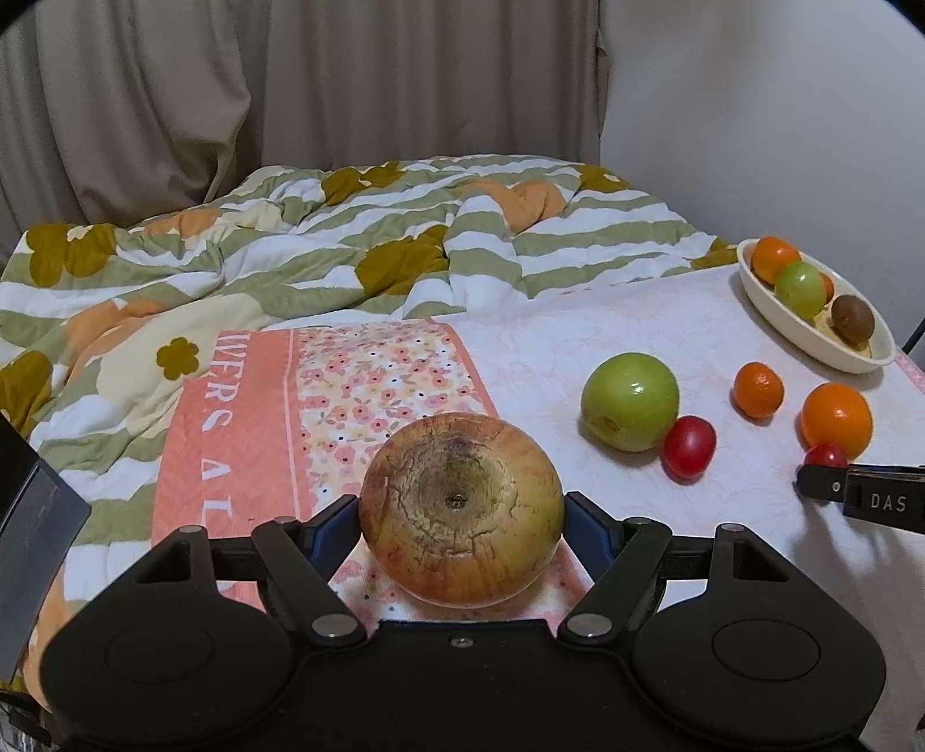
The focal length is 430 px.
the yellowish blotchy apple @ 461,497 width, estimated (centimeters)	6.6
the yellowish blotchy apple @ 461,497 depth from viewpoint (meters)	0.128
